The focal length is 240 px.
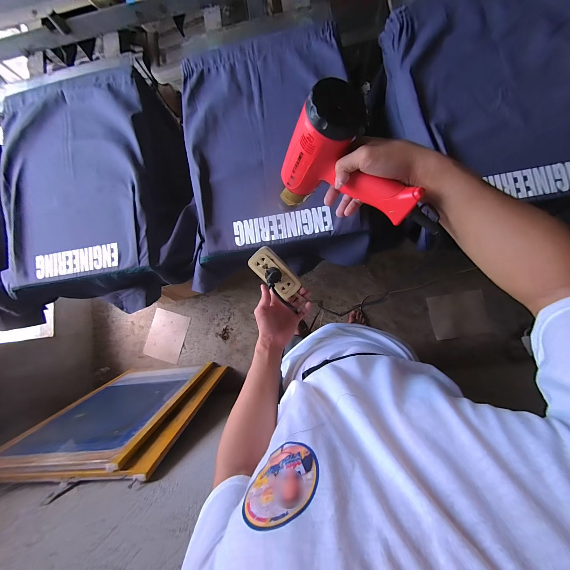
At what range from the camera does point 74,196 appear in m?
0.647

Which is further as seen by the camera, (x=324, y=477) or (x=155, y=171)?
(x=155, y=171)

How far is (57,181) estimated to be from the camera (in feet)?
2.174

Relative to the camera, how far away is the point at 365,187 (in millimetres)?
323

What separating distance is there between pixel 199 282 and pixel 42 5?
3.517ft

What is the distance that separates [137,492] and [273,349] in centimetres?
60.1

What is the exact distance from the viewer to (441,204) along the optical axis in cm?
30.5

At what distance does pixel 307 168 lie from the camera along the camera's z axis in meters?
0.341

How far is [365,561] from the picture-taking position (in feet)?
0.492

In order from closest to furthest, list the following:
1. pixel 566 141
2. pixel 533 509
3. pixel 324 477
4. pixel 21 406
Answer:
pixel 533 509 → pixel 324 477 → pixel 566 141 → pixel 21 406

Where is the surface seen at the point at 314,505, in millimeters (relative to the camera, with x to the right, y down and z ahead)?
(23, 175, 191)

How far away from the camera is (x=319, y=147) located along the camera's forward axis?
0.993 ft

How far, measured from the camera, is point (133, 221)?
61.7 cm

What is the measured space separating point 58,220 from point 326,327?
767 mm

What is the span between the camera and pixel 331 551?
159 mm

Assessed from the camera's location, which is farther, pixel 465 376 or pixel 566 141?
pixel 465 376

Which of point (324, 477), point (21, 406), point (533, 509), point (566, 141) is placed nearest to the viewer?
point (533, 509)

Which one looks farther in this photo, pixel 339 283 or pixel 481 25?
pixel 339 283

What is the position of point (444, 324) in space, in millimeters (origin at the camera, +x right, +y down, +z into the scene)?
(895, 219, 1349)

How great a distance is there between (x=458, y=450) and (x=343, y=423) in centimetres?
11.3

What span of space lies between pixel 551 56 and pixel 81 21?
1.209 metres

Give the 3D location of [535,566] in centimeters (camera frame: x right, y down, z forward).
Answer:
(13.0, 14.6, 12.5)

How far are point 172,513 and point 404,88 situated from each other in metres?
1.172
